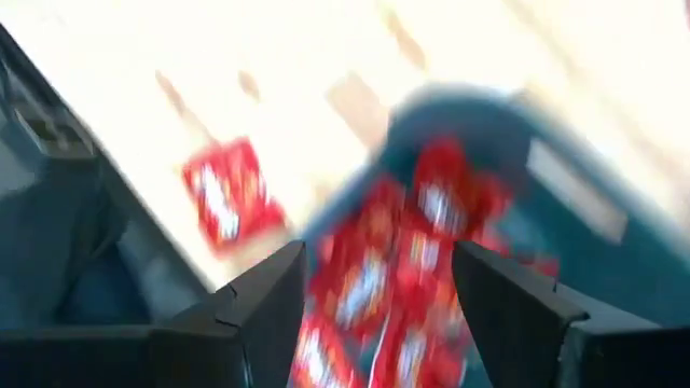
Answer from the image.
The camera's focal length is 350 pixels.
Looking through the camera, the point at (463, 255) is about 10 cm away.
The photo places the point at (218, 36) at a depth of 30 cm.
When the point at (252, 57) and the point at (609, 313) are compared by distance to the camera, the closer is the point at (609, 313).
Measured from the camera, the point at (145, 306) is 33 cm away.
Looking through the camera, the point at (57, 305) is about 32 cm away.
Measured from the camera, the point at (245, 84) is 30 cm away.
